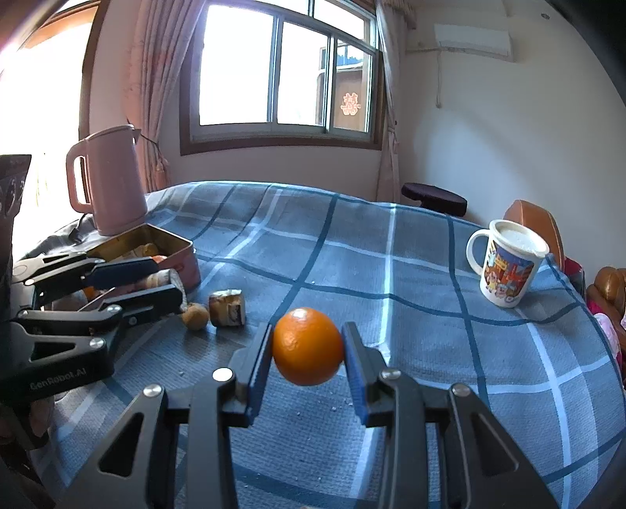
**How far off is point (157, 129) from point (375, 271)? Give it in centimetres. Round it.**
Estimated: 110 centimetres.

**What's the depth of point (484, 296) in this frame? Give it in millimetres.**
Estimated at 265 millimetres.

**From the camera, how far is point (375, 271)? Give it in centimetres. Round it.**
It's roughly 30 centimetres from the lens.

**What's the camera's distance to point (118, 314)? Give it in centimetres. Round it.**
Approximately 9 centimetres.

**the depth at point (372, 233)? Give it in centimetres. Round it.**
I'd estimate 36 centimetres.

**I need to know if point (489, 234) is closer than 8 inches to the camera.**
No

